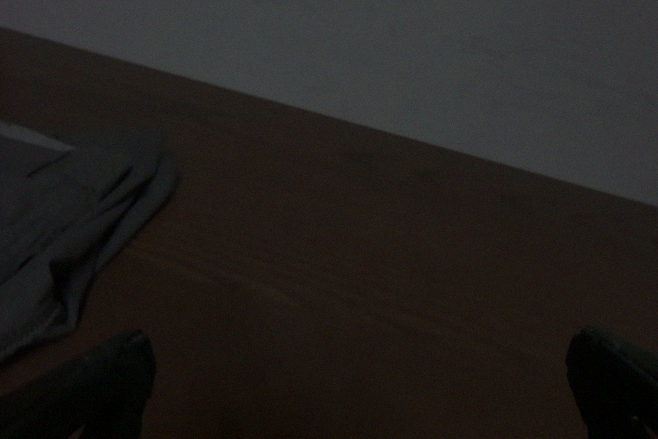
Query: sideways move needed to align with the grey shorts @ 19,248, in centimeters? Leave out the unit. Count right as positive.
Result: -20.7
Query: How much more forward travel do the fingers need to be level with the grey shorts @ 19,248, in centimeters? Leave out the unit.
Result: 15.2
